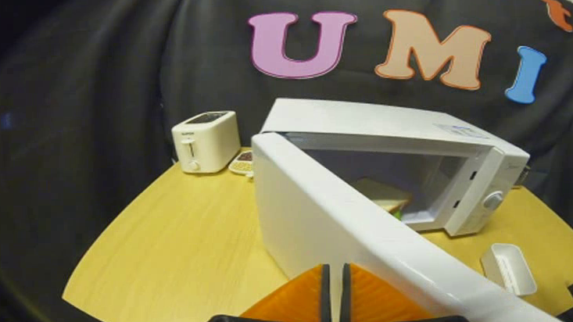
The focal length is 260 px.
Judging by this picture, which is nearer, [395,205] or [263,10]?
[395,205]

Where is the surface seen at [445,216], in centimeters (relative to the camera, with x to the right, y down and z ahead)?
(28.7, 11.5, 37.5)

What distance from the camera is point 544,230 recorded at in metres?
0.342

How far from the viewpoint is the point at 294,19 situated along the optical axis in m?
0.617

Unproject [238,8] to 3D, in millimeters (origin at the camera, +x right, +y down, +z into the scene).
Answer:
(-180, -533, 633)

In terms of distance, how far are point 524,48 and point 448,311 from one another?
35.64 inches

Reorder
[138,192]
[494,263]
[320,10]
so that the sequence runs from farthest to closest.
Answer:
[138,192] > [320,10] > [494,263]

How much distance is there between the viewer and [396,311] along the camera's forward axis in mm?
78

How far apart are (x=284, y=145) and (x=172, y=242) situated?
299 mm

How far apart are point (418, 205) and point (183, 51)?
828mm

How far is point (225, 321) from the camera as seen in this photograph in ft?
0.235

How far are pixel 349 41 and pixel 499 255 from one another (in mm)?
690

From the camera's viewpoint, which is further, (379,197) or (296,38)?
(296,38)

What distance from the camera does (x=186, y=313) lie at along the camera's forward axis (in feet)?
0.823

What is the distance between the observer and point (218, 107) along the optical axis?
78.2cm

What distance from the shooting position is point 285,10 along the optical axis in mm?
610

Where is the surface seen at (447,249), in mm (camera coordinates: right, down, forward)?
(282, 180, 350)

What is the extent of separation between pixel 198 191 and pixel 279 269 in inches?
12.03

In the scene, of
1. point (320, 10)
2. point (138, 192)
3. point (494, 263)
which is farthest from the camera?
point (138, 192)

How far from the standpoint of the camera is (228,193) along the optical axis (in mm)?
553

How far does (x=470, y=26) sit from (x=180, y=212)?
949 millimetres

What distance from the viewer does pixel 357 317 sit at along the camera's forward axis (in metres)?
0.077
